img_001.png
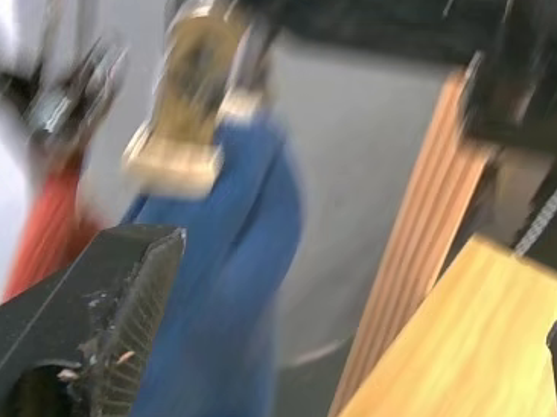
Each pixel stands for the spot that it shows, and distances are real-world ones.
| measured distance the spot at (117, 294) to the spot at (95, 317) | 0.5 centimeters |
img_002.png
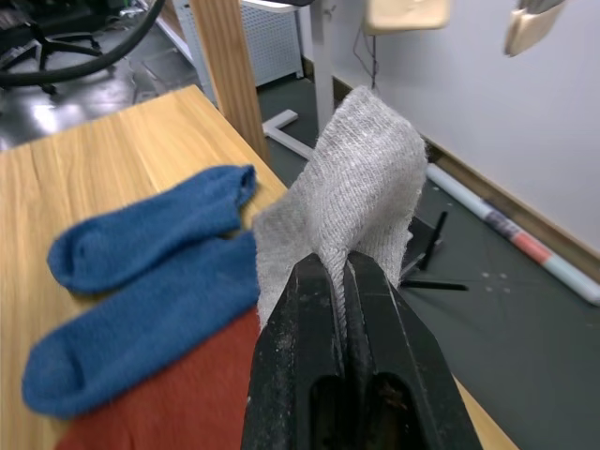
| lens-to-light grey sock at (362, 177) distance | 9.5 centimeters |
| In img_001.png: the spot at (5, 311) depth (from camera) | 7.1 centimeters |
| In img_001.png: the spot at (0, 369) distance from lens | 6.3 centimeters |
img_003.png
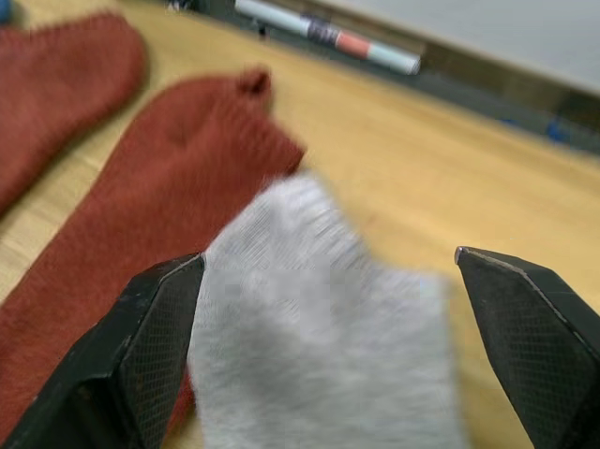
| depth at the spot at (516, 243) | 13.7 centimeters |
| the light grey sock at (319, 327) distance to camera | 12.1 centimeters |
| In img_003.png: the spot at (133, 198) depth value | 14.3 centimeters |
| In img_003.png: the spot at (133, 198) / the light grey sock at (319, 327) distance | 8.7 centimeters |
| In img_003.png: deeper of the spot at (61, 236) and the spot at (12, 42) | The spot at (12, 42) |
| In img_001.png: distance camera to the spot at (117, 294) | 7.5 centimeters |
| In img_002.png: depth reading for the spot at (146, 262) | 27.8 centimeters |
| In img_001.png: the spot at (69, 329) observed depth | 6.8 centimeters |
